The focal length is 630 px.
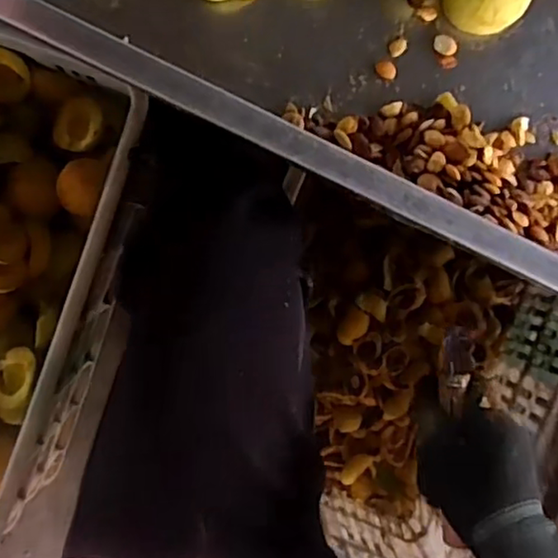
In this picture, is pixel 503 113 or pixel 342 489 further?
pixel 342 489

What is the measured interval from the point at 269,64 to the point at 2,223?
0.31m

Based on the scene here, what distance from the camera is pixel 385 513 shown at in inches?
33.04

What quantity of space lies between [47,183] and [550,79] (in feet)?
1.57

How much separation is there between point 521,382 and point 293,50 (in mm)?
467

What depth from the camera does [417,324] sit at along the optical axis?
75.5cm

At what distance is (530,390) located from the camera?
70.0cm

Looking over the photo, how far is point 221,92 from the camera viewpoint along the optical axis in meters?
0.39

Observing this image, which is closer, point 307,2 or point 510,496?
point 510,496

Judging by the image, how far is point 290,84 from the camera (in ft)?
1.46

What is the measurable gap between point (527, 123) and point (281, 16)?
19.4cm

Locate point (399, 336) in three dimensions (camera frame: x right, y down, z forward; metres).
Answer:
(0.138, 0.062, 0.749)

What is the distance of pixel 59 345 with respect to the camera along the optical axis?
0.57 metres

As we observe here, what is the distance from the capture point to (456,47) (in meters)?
0.44

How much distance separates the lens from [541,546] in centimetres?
39.5

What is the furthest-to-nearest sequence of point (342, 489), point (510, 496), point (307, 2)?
1. point (342, 489)
2. point (307, 2)
3. point (510, 496)

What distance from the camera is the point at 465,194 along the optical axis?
0.42 metres

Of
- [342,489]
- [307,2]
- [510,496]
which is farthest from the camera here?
[342,489]

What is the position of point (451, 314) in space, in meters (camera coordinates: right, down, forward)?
(0.201, 0.037, 0.761)

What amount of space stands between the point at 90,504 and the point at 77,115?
0.38 meters

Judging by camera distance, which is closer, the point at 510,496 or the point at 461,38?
the point at 510,496

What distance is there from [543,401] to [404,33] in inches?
16.30

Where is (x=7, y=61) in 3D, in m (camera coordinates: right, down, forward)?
(-0.270, -0.217, 0.589)
